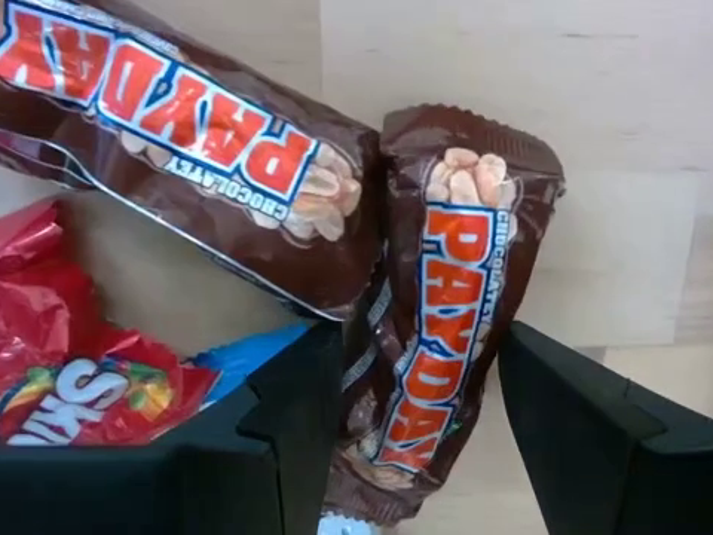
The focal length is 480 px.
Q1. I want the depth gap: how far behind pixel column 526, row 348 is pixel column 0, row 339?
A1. 2.1cm

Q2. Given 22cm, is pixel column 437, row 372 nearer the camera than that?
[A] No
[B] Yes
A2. B

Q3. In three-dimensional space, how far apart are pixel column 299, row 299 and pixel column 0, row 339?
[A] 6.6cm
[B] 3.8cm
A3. A

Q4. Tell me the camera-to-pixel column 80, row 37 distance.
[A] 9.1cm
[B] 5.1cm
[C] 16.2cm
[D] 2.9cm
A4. A

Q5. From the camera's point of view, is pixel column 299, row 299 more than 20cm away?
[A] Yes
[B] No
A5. B

